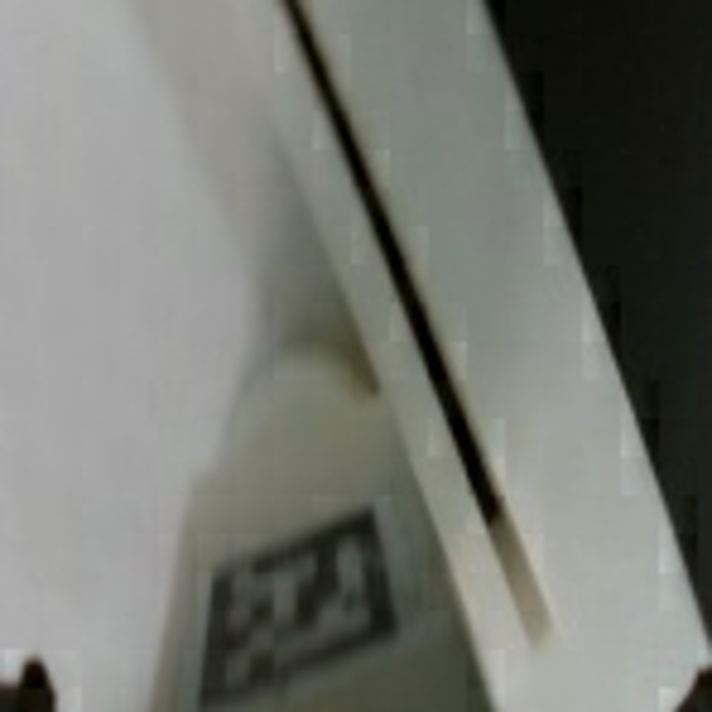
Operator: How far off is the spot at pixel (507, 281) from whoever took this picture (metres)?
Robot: About 0.11 m.
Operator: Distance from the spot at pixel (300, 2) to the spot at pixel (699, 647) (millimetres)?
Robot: About 84 mm.
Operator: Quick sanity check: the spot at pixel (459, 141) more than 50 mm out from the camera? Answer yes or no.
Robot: Yes.
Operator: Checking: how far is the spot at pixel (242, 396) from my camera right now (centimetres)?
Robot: About 14 cm.
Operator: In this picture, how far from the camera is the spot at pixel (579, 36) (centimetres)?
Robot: About 14 cm.
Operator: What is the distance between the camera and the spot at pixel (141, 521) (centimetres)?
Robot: About 14 cm.
